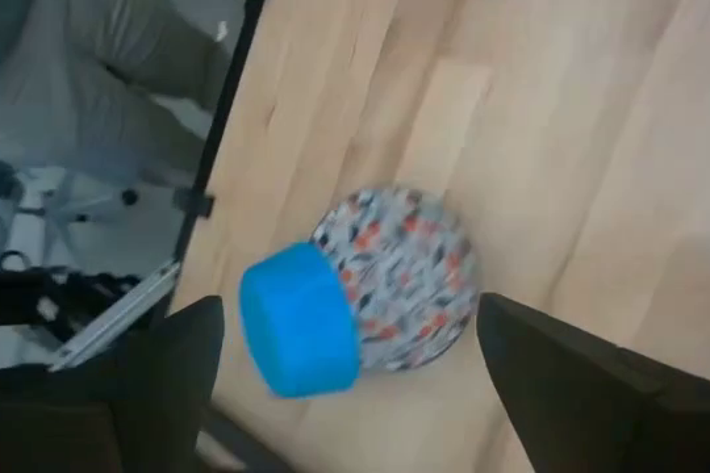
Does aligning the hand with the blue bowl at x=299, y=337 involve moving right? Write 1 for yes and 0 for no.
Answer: 0
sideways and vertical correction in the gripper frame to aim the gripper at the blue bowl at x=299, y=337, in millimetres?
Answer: 19 mm left and 97 mm down
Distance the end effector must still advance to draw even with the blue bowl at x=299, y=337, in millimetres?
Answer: around 136 mm
